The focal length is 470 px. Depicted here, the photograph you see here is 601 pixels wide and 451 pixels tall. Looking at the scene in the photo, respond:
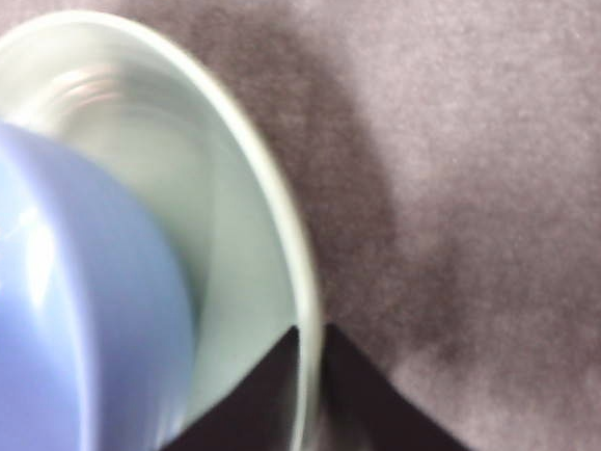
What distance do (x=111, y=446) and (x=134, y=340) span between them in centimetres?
2.2

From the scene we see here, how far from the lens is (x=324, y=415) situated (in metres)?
0.121

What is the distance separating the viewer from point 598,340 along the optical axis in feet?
0.337

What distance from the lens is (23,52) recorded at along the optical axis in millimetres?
166

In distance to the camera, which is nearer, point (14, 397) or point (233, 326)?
point (233, 326)

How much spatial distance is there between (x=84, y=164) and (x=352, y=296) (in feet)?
0.278

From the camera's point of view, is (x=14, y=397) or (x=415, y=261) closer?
(x=415, y=261)

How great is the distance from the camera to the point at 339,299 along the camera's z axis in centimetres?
13.6

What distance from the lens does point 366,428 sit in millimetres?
75

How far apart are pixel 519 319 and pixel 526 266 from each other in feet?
0.042

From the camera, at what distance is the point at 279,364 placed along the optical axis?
3.86 inches

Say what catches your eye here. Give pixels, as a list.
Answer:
- bowl (64, 293)

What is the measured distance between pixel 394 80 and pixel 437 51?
0.51 inches

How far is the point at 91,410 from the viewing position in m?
0.091

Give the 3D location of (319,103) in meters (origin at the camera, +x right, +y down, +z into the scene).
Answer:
(0.006, -0.037, 0.140)

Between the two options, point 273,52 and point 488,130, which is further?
point 273,52

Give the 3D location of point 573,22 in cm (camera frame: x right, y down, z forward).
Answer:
(6.3, -4.7, 10.6)

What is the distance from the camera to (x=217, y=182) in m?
0.146
